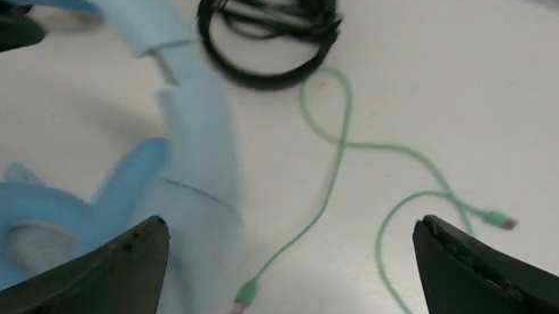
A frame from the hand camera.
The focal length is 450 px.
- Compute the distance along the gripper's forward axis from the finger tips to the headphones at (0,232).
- 44 mm
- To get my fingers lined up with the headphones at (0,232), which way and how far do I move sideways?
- 152 mm left
